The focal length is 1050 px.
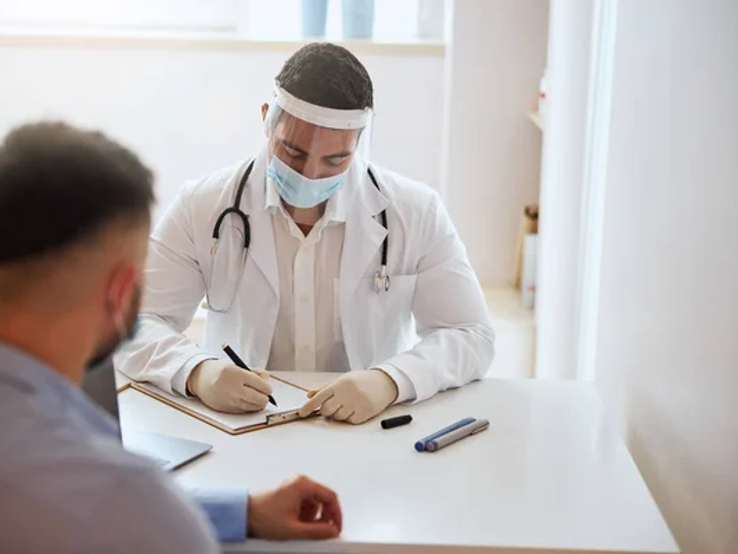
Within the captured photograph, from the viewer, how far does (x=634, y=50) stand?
2307 millimetres

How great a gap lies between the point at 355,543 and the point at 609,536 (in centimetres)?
34

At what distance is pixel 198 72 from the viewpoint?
373 centimetres

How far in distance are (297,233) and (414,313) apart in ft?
0.97

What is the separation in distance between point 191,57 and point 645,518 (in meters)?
2.71

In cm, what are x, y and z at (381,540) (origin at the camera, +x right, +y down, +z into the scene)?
(2, 34, 136)

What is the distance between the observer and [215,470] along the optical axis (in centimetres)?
157

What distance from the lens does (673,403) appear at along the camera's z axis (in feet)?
6.44

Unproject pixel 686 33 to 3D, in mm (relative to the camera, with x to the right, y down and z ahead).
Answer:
(570, -437, 1901)

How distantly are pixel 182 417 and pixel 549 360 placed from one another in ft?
5.48

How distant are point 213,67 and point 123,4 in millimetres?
457

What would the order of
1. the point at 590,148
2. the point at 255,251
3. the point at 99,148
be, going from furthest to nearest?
1. the point at 590,148
2. the point at 255,251
3. the point at 99,148

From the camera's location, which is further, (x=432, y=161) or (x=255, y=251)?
(x=432, y=161)

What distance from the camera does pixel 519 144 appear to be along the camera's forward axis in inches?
144

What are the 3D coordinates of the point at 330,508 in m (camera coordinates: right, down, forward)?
(-0.05, 0.31, 1.39)

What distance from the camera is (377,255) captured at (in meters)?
2.15

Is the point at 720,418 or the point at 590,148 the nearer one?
the point at 720,418

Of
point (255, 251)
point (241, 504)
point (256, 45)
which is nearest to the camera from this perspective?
point (241, 504)

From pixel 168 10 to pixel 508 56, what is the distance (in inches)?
50.0

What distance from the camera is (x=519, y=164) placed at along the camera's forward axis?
368cm

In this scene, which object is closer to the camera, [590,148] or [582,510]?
[582,510]

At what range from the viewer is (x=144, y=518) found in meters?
0.92

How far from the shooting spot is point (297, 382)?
6.37 feet
